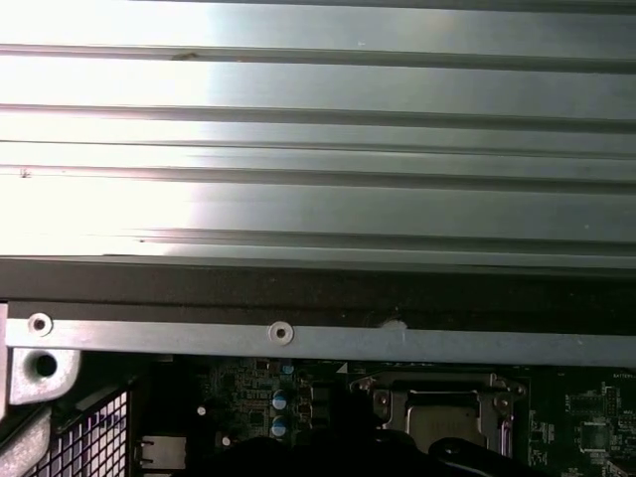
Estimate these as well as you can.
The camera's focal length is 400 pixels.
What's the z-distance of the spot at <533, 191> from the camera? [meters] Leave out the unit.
0.258

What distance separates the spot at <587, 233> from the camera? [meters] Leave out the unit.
0.252

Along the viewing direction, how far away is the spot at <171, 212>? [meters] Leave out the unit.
0.261

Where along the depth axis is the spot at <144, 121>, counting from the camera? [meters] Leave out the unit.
0.260

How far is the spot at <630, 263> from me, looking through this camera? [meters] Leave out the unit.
0.234

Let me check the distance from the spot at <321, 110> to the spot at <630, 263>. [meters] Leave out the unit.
0.212

